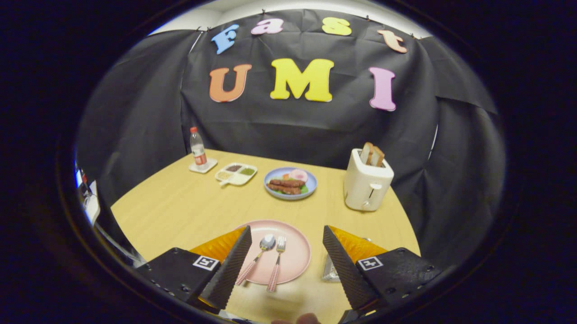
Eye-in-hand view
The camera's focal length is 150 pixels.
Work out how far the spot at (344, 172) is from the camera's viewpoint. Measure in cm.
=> 69.6 centimetres
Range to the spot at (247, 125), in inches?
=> 32.0 inches
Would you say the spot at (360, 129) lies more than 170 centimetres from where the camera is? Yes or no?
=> No
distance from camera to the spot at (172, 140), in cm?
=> 79.4 centimetres
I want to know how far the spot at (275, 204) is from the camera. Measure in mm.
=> 450 millimetres
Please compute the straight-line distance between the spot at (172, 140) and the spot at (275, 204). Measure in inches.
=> 38.5 inches
